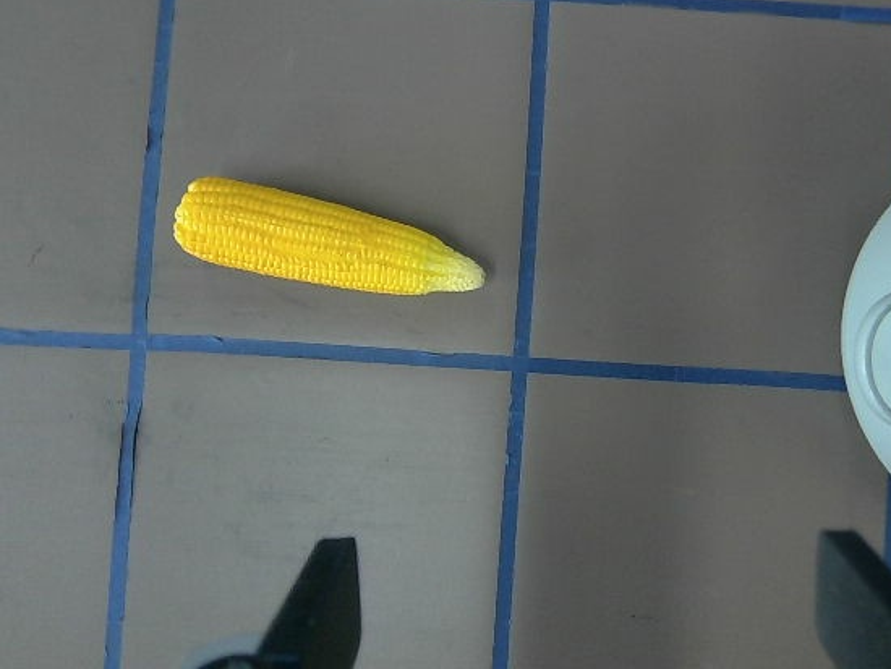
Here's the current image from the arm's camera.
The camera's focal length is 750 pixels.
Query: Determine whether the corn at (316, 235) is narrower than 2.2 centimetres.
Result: No
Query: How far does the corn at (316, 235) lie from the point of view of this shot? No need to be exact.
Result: 43 centimetres
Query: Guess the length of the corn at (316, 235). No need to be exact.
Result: 18 centimetres
